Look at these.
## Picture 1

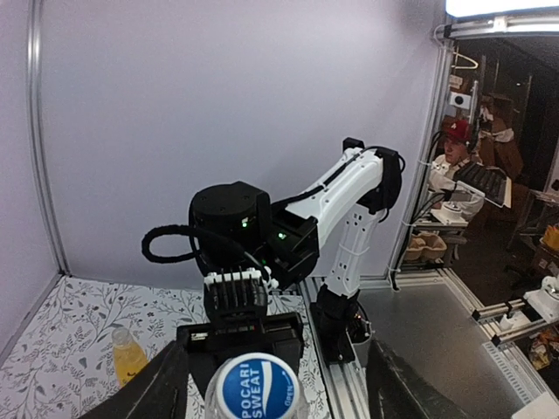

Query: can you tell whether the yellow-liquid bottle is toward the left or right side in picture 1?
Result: Left.
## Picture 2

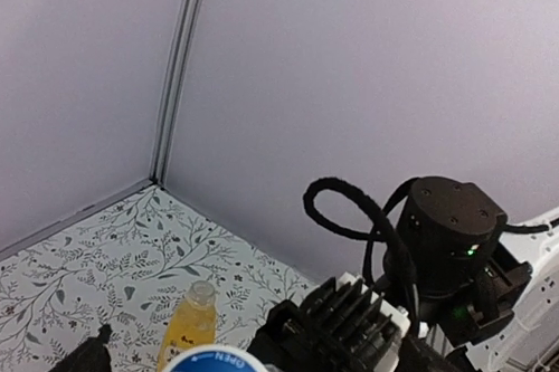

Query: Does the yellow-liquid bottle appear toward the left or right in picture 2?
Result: Left.
